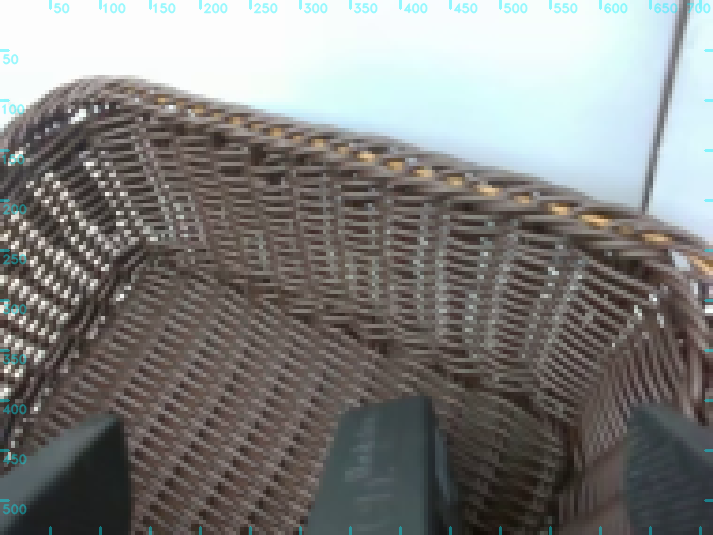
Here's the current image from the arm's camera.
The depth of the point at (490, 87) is 25.7 cm.
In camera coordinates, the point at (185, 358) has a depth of 32.7 cm.
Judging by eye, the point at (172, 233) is 33.7 cm from the camera.
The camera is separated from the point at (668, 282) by 21.1 cm.
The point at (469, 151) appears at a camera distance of 29.3 cm.
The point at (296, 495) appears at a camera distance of 28.3 cm.
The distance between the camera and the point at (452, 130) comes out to 28.8 cm.
